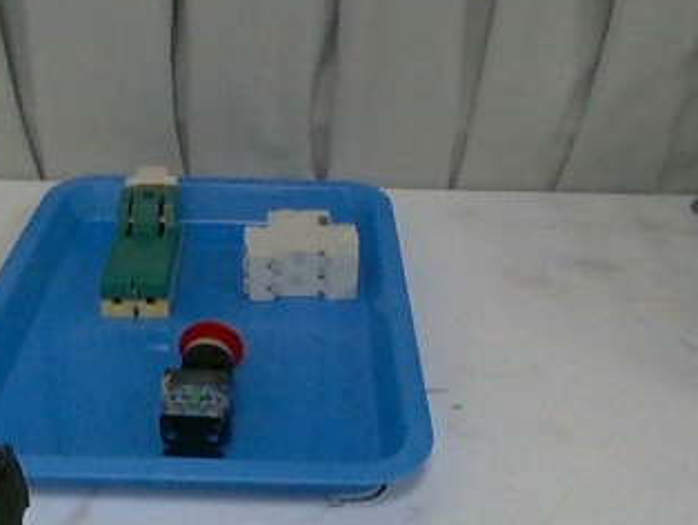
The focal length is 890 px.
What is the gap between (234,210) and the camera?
0.709 m

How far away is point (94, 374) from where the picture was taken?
0.528 meters

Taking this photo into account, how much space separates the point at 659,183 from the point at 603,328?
0.211 m

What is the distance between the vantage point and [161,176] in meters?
0.680

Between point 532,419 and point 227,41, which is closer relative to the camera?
point 532,419

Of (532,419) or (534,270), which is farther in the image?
(534,270)

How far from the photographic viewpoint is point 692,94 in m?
0.717

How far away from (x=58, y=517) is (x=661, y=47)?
539mm

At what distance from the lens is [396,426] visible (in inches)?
18.49

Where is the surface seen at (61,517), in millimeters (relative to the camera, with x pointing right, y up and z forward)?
(-142, -126, 429)

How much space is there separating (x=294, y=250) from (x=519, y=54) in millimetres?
246

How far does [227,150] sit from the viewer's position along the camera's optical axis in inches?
28.35

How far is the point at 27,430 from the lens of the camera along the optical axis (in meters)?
0.483

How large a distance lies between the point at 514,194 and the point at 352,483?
0.412 m

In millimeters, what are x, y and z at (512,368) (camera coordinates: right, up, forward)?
(101, -66, 560)

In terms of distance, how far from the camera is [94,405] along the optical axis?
0.504m

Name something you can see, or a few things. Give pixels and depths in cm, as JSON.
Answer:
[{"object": "button", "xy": [203, 390], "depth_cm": 46.9}, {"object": "blue tray", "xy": [45, 370], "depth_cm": 53.0}]

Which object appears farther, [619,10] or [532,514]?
[619,10]
